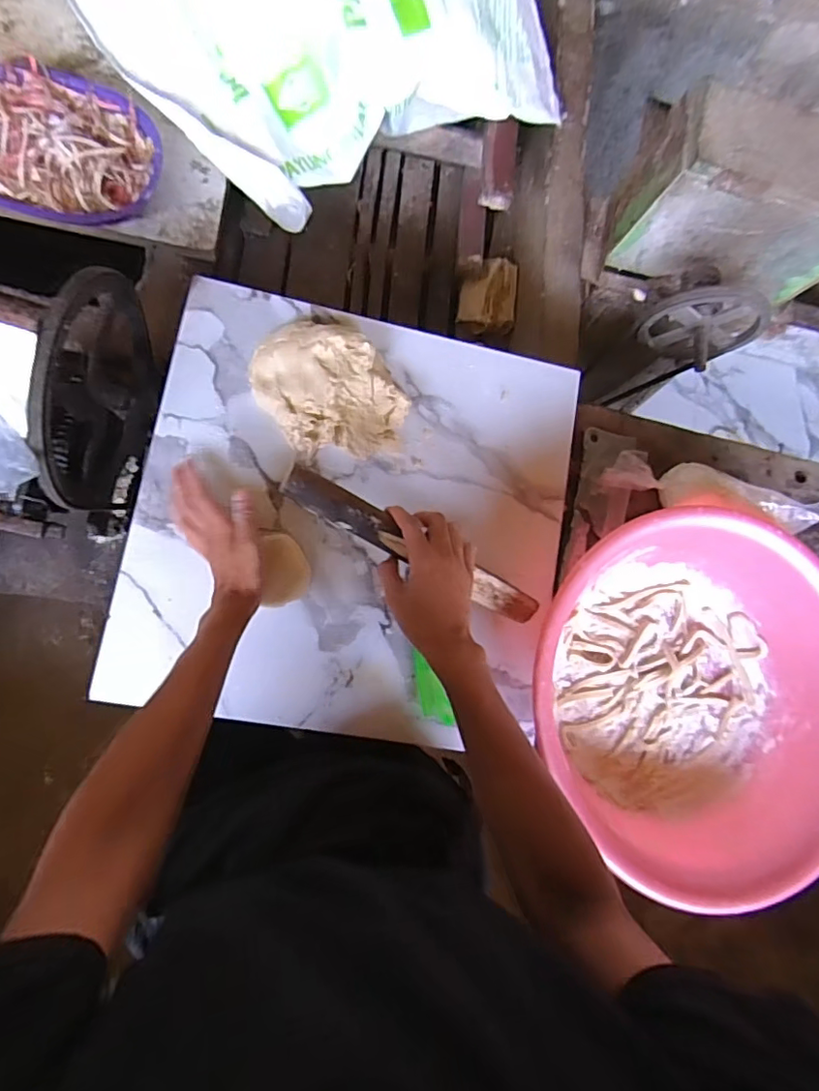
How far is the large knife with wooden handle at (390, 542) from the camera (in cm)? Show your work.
Edge pixels: (287, 478), (534, 614)
Real size ≈ 29.1 cm
Size in the image = √((534 - 287)² + (614 - 478)²) = 282 px
Focal length ≈ 550 px
Depth = focal length · real size / size in the image = 550 · 29.1 / 282 = 56.8 cm
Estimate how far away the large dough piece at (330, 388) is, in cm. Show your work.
Edge pixels: (256, 401), (411, 401)
Real size ≈ 18.0 cm
Size in the image = 411 - 256 = 155 px
Depth = focal length · real size / size in the image = 550 · 18.0 / 155 = 63.9 cm
